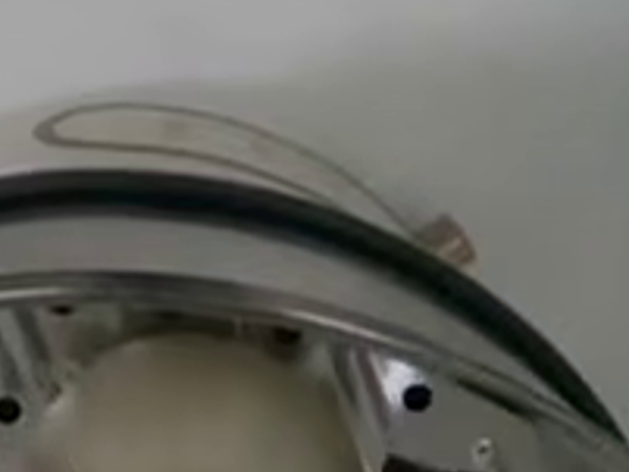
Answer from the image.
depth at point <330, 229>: 24.4 cm
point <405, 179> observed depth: 39.3 cm
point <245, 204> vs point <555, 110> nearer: point <245, 204>
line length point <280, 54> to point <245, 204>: 15.1 cm
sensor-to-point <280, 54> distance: 37.0 cm
